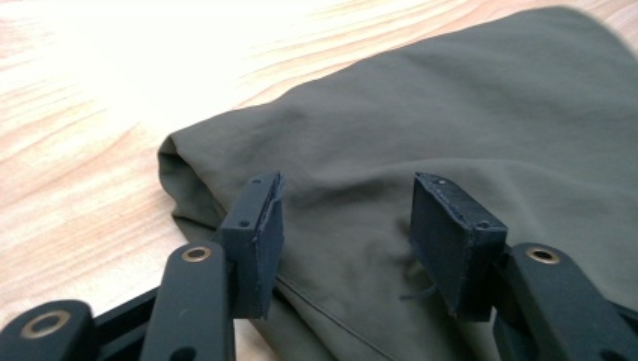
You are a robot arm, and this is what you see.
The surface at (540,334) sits 5.3 centimeters from the camera.
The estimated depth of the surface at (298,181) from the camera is 12.4 centimeters.
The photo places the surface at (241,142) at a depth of 12.8 centimeters.
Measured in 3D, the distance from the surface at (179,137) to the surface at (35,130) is 7.7 centimeters.
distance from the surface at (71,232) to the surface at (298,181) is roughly 9.1 centimeters
